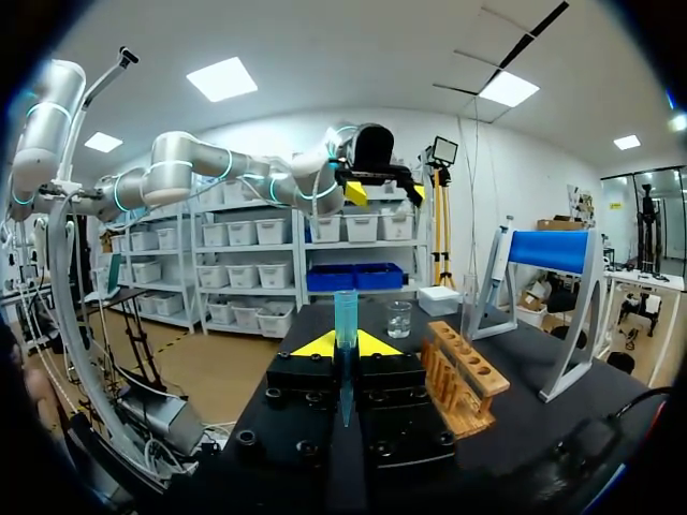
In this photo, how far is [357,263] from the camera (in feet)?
8.308

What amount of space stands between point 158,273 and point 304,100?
115.76 inches

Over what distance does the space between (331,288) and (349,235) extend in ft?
1.591

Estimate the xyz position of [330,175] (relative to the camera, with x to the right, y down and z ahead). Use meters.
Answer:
(-0.041, -0.171, 0.495)

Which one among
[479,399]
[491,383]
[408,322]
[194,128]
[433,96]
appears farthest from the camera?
[194,128]

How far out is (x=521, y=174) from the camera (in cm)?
249.3

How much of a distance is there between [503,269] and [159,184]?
0.806m

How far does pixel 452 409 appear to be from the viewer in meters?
0.232

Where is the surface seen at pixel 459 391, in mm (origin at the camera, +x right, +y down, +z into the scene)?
(148, 186, 230)

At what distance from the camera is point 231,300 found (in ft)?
7.614

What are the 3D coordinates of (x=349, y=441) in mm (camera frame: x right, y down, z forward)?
(2, 253, 221)

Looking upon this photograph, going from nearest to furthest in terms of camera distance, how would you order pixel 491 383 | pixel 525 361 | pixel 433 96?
pixel 491 383 → pixel 525 361 → pixel 433 96

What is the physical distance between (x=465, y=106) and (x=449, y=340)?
3009 mm

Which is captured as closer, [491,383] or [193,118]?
[491,383]

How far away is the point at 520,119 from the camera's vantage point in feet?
6.917

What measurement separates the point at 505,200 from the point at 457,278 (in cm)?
131.4

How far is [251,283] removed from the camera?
2.040m

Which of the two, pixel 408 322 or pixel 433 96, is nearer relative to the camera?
pixel 408 322

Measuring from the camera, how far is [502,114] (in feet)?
6.979

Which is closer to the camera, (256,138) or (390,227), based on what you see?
(390,227)

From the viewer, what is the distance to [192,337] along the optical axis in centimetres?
192.7

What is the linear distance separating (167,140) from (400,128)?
2.647 meters

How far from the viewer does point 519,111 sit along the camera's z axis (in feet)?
6.288
